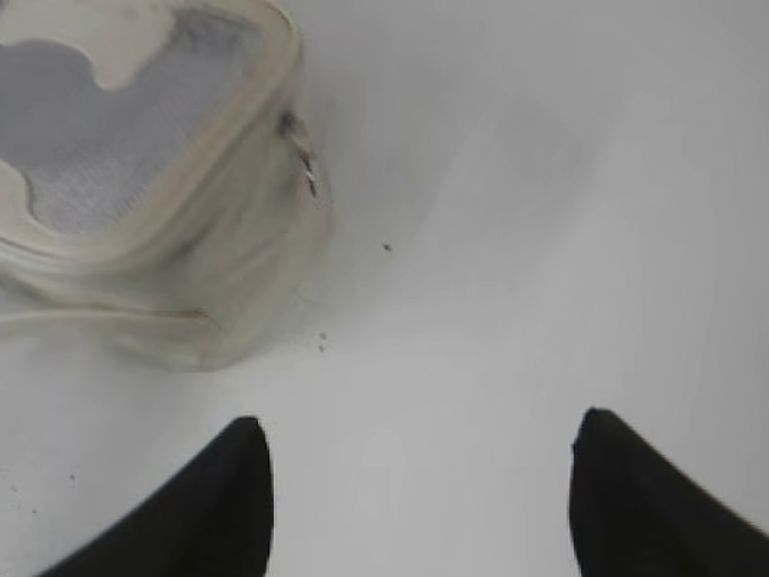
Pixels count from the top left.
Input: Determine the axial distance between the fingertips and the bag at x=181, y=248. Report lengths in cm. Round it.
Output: 17 cm
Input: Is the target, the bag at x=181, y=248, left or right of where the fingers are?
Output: left
